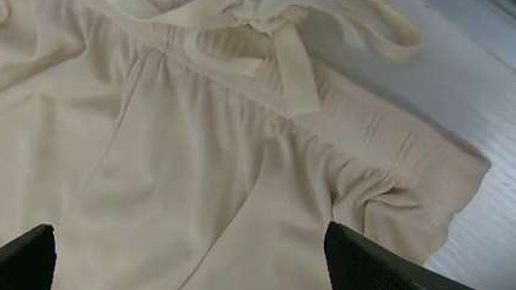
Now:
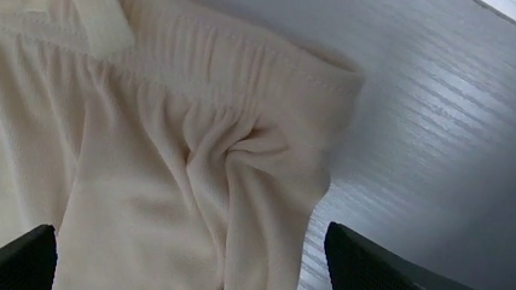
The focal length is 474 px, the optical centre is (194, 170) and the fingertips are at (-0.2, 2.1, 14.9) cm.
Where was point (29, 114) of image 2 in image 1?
[220, 146]
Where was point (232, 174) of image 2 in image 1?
[368, 219]
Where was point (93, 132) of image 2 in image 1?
[268, 168]
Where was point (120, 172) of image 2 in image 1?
[280, 201]
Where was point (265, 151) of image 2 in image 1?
[399, 205]
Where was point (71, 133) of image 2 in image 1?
[251, 166]
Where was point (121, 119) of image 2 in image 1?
[291, 162]
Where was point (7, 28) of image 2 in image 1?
[221, 82]
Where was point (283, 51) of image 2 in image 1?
[431, 136]
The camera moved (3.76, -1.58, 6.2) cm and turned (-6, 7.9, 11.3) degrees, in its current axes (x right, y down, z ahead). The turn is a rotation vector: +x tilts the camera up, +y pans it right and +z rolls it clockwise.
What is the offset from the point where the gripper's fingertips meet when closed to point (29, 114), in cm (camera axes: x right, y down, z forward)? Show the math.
Same point in image 1: (220, 146)
Lens distortion: small
With the camera's turn undone = (220, 146) rotated by (6, -7.9, -11.3) degrees = (145, 98)
Disparity in x = 145 - 29 = 116 px
Pixels from centre = 145 - 194 = -49 px
Depth = (focal length × move right - pixels from centre × move ahead) / disparity = (474 × 3.76 - (-49) × 6.2) / 116 = (1782.24 - (-303.8)) / 116 = 2086.04 / 116 = 18.0 cm
Right of the camera = (x - centre x) × depth / focal length = (29 - 194) × 18.0 / 474 = -6.3 cm
Down from the camera = (y - centre y) × depth / focal length = (114 - 170) × 18.0 / 474 = -2.1 cm
Offset = (right, down, depth) - fingertips = (-6.3, -2.1, 18.0) - (-0.2, 2.1, 14.9) = (-6.1, -4.2, 3.1) cm
Between the fingers? no
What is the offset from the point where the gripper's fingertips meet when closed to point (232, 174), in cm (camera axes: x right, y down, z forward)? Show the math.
Same point in image 1: (368, 219)
Lens distortion: small
With the camera's turn undone = (368, 219) rotated by (6, -7.9, -11.3) degrees = (298, 141)
Disparity in x = 298 - 232 = 66 px
Pixels from centre = 298 - 194 = 104 px
Depth = (focal length × move right - pixels from centre × move ahead) / disparity = (474 × 3.76 - 104 × 6.2) / 66 = (1782.24 - 644.8) / 66 = 1137.44 / 66 = 17.2 cm
Right of the camera = (x - centre x) × depth / focal length = (232 - 194) × 17.2 / 474 = 1.4 cm
Down from the camera = (y - centre y) × depth / focal length = (174 - 170) × 17.2 / 474 = 0.1 cm
Offset = (right, down, depth) - fingertips = (1.4, 0.1, 17.2) - (-0.2, 2.1, 14.9) = (1.6, -2.0, 2.3) cm
Between the fingers? no
